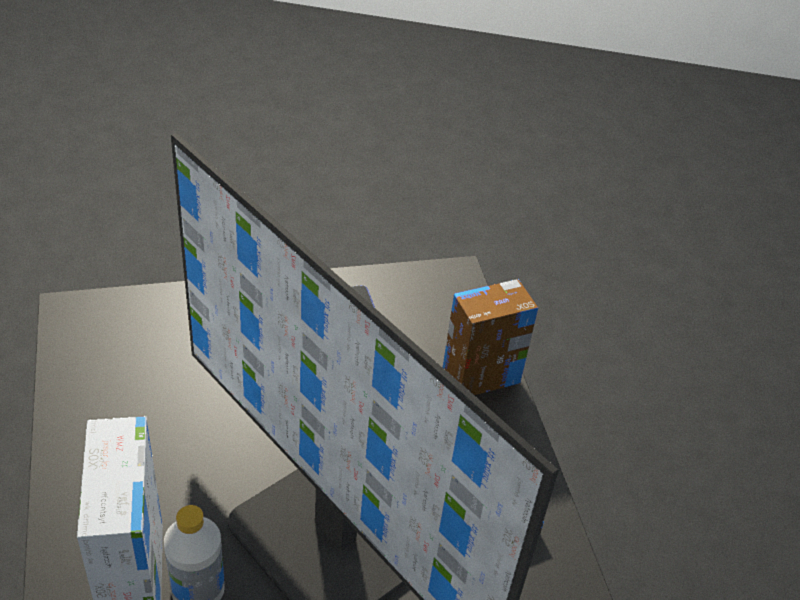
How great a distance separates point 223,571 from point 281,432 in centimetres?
18.0

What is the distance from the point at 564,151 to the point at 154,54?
143.7cm

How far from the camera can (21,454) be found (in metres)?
2.268

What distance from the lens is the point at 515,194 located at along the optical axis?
10.132ft

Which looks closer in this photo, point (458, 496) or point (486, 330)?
point (458, 496)

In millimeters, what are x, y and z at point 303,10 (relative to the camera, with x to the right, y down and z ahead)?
(-360, -1079, 3797)

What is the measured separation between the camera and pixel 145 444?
3.708 ft

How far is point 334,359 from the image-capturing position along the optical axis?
3.460 feet

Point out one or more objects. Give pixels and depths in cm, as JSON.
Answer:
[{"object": "monitor", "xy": [349, 421], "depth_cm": 108.9}]

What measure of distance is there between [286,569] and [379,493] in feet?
0.771

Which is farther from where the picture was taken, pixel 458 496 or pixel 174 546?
pixel 174 546

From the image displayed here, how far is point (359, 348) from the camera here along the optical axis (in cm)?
100.2

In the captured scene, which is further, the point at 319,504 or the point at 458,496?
the point at 319,504

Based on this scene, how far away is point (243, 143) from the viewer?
316.9cm

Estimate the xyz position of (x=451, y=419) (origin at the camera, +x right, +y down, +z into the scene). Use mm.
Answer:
(47, 108, 924)

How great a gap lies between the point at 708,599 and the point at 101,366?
1368 millimetres

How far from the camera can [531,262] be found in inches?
112.93

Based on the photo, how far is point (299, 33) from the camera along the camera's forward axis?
12.055ft
